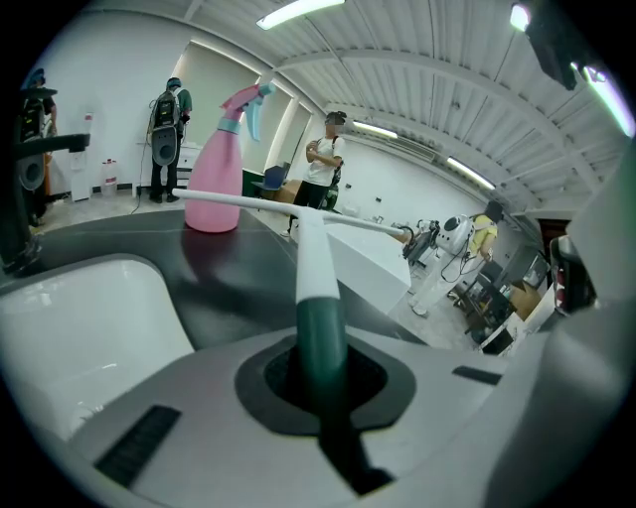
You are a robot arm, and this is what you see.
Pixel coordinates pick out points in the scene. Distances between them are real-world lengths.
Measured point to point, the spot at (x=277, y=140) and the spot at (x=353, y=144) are 2.42 meters apart.
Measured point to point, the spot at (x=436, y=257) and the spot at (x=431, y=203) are 1.51 meters apart.
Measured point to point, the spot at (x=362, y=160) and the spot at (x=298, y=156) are 1.93 meters apart.
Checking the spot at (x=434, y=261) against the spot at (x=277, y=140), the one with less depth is the spot at (x=277, y=140).
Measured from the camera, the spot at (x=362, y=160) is 4.09 meters away.
